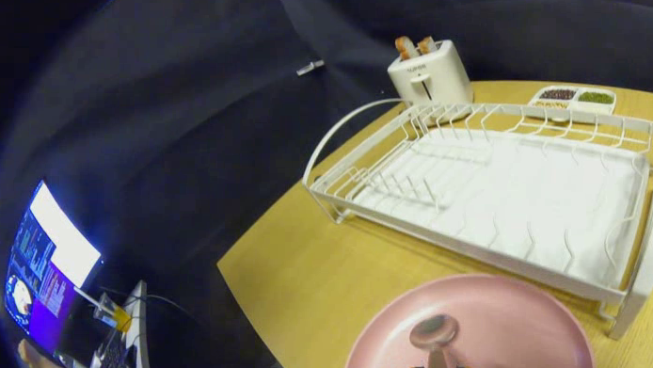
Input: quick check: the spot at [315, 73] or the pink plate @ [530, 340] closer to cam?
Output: the pink plate @ [530, 340]
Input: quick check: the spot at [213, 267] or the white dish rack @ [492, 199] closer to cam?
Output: the white dish rack @ [492, 199]
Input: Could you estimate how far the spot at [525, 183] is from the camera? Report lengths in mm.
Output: 307 mm
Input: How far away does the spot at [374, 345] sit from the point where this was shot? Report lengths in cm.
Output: 23.4 cm
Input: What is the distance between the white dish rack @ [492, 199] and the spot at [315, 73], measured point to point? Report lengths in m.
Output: 0.860 m
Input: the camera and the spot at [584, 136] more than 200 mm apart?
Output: yes
